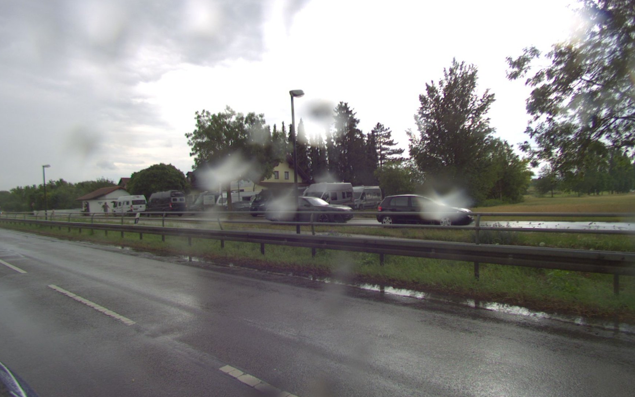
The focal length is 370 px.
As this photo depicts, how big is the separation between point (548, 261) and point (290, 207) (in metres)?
14.9

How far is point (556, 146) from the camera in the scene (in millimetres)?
19384

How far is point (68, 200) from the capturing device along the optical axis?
214 feet

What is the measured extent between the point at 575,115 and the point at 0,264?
2613 centimetres

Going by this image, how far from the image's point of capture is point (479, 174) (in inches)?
1414

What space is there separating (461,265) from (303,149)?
57.4m

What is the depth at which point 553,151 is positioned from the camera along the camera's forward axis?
19315 millimetres

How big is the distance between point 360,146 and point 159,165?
35832 mm

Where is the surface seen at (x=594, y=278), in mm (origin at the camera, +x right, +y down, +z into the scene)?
(4926, 1394, 6634)

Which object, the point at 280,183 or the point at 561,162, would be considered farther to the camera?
the point at 280,183

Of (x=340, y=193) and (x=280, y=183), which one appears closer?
(x=340, y=193)

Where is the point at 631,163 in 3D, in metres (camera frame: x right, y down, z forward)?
(16.36, -1.80, 19.51)

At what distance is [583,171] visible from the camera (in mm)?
21475

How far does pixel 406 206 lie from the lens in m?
16.3

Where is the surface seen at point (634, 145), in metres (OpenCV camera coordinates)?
(15.57, -2.54, 18.42)

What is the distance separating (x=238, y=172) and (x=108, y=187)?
171 ft

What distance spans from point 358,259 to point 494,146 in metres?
27.7

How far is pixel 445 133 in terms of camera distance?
32.7 metres

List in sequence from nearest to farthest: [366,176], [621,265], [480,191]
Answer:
1. [621,265]
2. [480,191]
3. [366,176]

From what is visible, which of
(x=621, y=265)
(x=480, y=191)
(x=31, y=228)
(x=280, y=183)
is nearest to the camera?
(x=621, y=265)

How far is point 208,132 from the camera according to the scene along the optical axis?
32.2 m

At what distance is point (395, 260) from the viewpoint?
886 centimetres

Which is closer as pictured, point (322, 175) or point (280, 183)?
point (280, 183)
